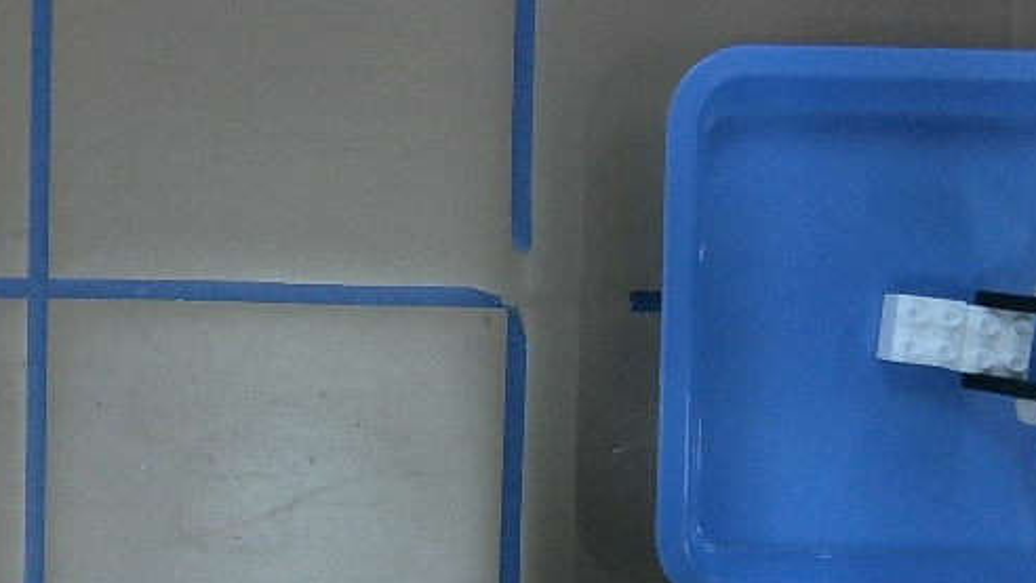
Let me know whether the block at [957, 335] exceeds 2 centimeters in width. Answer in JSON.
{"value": true}
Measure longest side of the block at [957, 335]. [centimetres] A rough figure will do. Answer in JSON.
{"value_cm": 7}
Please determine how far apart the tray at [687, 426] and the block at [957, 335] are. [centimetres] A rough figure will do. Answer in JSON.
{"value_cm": 14}
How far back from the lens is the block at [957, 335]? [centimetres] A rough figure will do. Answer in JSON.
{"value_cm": 46}
